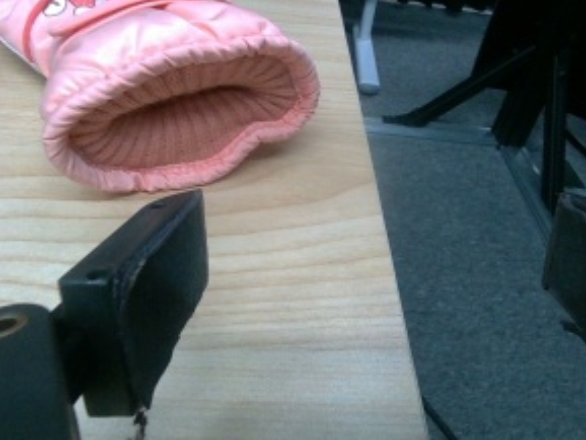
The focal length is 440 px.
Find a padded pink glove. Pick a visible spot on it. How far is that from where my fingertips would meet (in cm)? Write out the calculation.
Where the fingertips would meet: at (366, 222), depth ≈ 11.2 cm
Padded pink glove: at (181, 82), depth ≈ 14.7 cm
Forward = object depth − fingertip depth = 14.7 − 11.2 = 3.5 cm
Right of the fingertips ≈ -5.9 cm
Down from the fingertips ≈ -4.5 cm
Total distance = √(forward² + right² + down²) = √(3.5² + (-5.9)² + (-4.5)²) = 8.2 cm
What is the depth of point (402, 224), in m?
1.040
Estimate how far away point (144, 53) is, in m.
0.135
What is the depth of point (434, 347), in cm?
82.0
